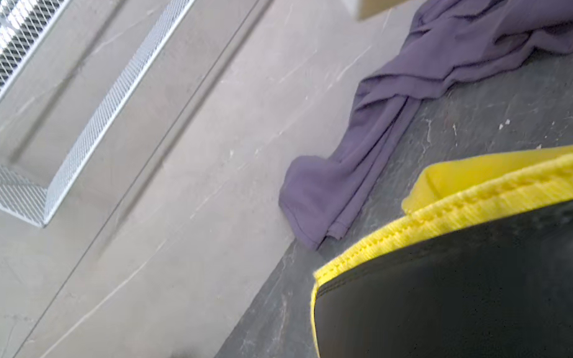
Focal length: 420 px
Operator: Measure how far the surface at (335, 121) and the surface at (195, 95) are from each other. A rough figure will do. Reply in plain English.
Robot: 20 centimetres or so.
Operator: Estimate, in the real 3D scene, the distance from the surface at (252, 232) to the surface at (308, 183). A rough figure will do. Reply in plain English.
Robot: I get 11 centimetres.
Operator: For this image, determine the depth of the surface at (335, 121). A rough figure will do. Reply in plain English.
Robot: Roughly 60 centimetres.
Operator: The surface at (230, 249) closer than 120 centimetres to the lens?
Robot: Yes.
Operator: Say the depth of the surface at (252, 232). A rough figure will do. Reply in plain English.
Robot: Its depth is about 60 centimetres.
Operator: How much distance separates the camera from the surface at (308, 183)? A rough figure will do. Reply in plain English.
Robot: 55 centimetres from the camera.
